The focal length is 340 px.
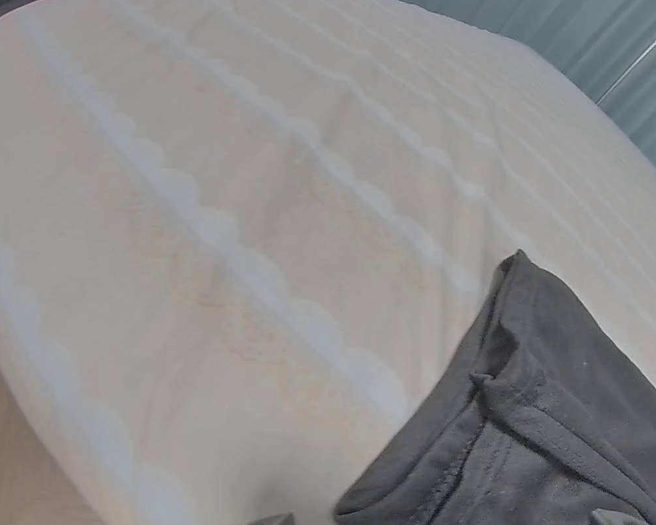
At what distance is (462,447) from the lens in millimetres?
103

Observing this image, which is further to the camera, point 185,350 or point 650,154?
point 650,154

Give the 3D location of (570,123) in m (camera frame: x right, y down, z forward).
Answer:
(0.396, -0.274, 0.499)

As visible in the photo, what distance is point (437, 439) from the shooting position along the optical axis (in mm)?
104

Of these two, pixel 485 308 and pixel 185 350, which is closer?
pixel 185 350

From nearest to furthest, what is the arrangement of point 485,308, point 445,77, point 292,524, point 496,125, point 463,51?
point 292,524 < point 485,308 < point 496,125 < point 445,77 < point 463,51

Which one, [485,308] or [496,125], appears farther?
[496,125]

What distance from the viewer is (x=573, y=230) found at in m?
0.247

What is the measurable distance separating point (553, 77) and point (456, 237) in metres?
1.008

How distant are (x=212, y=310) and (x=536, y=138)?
0.395 metres

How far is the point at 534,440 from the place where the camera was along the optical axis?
108 mm

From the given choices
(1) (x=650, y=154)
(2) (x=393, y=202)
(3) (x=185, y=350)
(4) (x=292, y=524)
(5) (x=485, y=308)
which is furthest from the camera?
(1) (x=650, y=154)

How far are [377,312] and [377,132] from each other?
0.454 ft

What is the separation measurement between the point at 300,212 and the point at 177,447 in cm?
10.6

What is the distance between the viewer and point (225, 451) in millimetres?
96

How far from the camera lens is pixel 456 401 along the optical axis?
0.117 meters

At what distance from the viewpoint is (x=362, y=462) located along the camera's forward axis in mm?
100

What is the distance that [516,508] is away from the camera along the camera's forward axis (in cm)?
9.1

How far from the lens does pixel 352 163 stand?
7.75 inches

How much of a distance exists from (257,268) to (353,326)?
43 millimetres

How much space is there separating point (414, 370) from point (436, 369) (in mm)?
10

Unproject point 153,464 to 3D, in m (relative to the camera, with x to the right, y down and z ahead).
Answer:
(-0.057, 0.055, 0.091)

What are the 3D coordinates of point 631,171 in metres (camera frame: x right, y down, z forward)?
(0.588, -0.234, 0.526)
